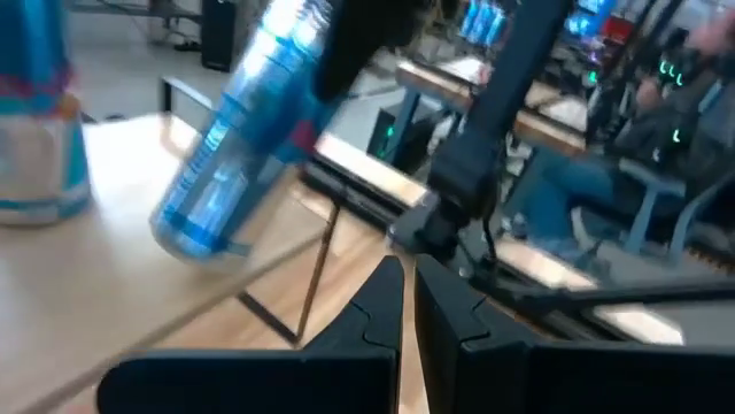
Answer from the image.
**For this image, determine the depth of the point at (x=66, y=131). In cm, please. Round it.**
Maybe 18 cm.

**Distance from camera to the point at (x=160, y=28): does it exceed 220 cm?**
yes

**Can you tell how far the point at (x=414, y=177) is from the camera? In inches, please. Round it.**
Approximately 92 in.

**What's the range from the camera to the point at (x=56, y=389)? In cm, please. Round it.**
It's roughly 14 cm from the lens.

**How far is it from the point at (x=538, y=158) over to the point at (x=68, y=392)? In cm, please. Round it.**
Close to 175 cm.

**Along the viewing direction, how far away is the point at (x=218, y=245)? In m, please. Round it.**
Estimated at 0.18 m.

